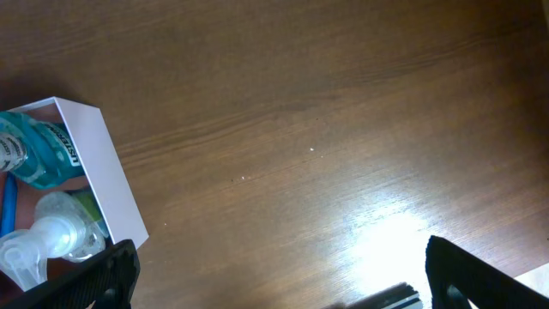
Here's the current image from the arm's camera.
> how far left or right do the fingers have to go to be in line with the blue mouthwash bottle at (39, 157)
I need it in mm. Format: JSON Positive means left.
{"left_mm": 209}
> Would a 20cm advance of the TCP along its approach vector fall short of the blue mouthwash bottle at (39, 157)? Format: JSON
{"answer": false}
